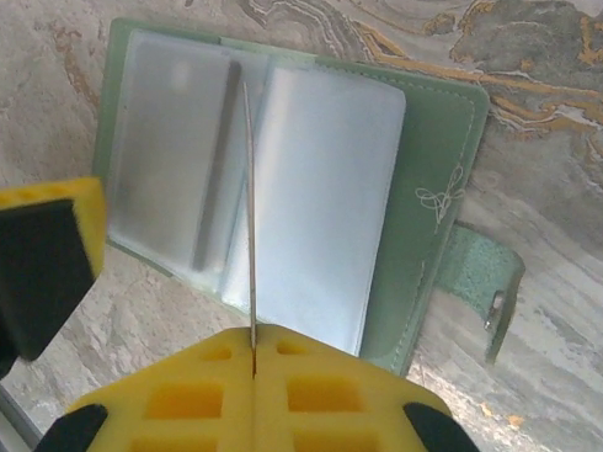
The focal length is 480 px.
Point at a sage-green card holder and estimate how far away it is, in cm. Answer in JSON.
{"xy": [175, 214], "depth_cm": 21.1}
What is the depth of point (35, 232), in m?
0.157
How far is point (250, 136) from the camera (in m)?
0.178
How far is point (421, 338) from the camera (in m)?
0.156
